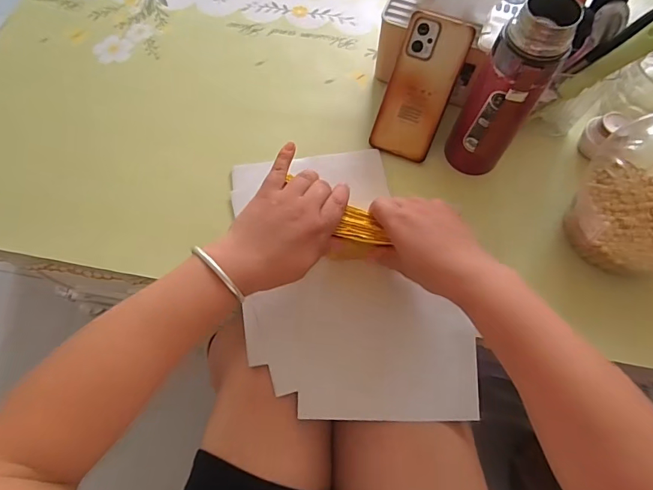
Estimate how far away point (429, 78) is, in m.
0.513
